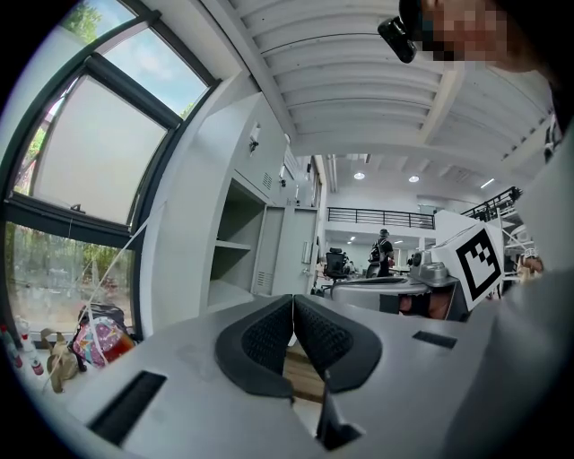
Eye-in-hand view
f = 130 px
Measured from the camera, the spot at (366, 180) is 5.691 m away.
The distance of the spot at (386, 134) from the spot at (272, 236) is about 2.038 m.
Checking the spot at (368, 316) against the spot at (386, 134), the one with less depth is the spot at (368, 316).
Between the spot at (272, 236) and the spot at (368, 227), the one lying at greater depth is the spot at (368, 227).
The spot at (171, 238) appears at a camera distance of 0.430 m.
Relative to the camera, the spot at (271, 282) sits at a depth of 0.561 m.
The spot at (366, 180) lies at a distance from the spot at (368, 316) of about 7.086 m.
